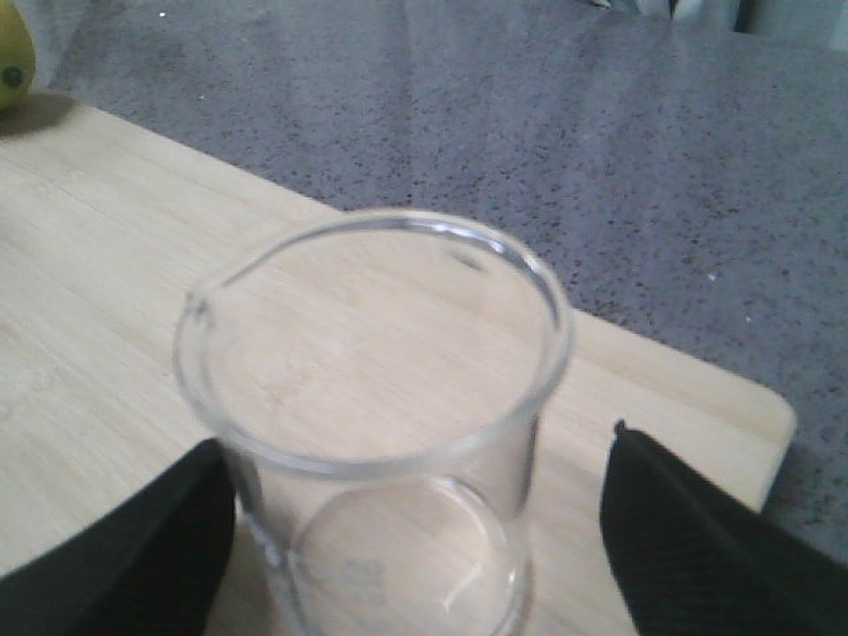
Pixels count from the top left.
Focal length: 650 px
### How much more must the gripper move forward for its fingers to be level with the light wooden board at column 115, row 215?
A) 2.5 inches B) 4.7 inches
B)

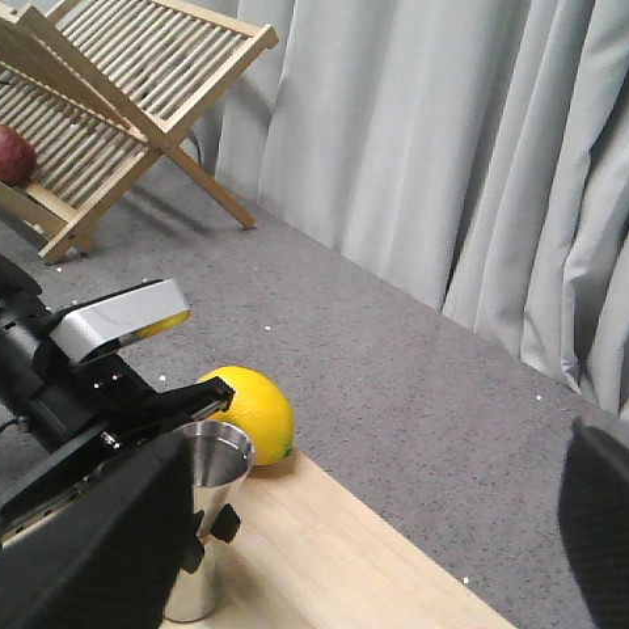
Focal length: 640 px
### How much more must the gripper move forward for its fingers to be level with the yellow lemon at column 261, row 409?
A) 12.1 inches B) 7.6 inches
A)

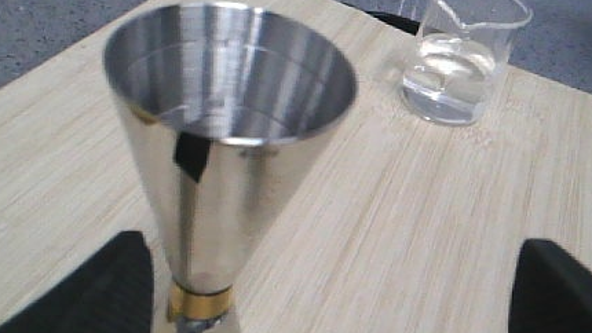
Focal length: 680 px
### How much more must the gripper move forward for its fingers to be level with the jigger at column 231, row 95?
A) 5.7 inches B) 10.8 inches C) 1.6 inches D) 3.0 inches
C)

